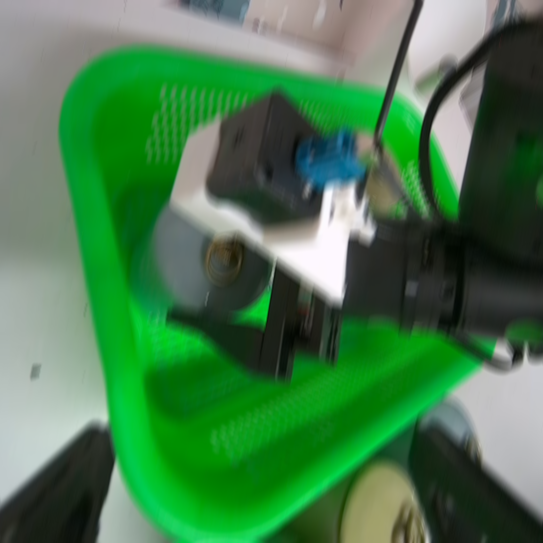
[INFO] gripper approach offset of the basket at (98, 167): 12 cm
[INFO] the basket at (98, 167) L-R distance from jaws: left by 9 cm
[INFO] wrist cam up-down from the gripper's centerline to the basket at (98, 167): up by 4 cm
